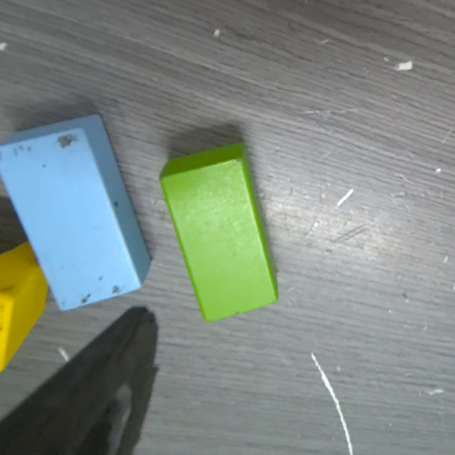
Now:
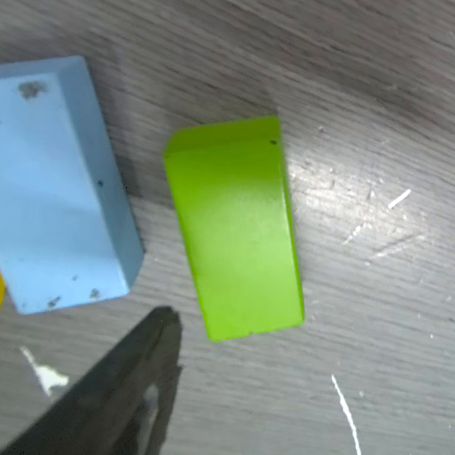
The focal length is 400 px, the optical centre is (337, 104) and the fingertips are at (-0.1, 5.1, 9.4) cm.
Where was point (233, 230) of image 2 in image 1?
[214, 233]
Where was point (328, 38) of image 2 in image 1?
[274, 82]
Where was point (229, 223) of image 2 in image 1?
[211, 227]
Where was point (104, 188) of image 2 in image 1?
[119, 208]
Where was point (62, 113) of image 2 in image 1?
[88, 155]
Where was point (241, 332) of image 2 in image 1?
[227, 316]
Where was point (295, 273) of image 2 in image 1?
[267, 265]
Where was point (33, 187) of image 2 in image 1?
[68, 210]
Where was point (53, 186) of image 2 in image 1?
[83, 209]
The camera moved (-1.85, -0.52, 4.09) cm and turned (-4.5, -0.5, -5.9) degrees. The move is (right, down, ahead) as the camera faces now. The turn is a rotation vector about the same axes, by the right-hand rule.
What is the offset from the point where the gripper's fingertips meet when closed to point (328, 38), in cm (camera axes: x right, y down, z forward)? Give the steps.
Same point in image 1: (274, 82)
Lens distortion: small
Corrected for the turn = (274, 82) rotated by (4.5, 0.5, 5.9) degrees = (281, 44)
Disparity in x = 281 - 328 = -47 px
Pixels from centre = 281 - 337 = -56 px
Depth = (focal length × move right - pixels from centre × move ahead) / disparity = (400 × (-1.85) - (-56) × 4.09) / (-47) = (-740 - (-229.04)) / (-47) = -510.96 / (-47) = 10.9 cm
Right of the camera = (x - centre x) × depth / focal length = (328 - 337) × 10.9 / 400 = -0.2 cm
Down from the camera = (y - centre y) × depth / focal length = (38 - 104) × 10.9 / 400 = -1.8 cm
Offset = (right, down, depth) - fingertips = (-0.2, -1.8, 10.9) - (-0.1, 5.1, 9.4) = (-0.1, -6.9, 1.5) cm
Between the fingers? no
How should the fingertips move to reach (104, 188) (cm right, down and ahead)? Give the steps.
Same point in image 1: (119, 208)
Lens distortion: small, but non-square pixels can throw off triangulation
Depth by eye ≈ 10.2 cm
Right of the camera ≈ -6.0 cm
Down from the camera ≈ 2.0 cm
Offset = (right, down, depth) - fingertips = (-6.0, 2.0, 10.2) - (-0.1, 5.1, 9.4) = (-5.9, -3.1, 0.8) cm
Between the fingers? no
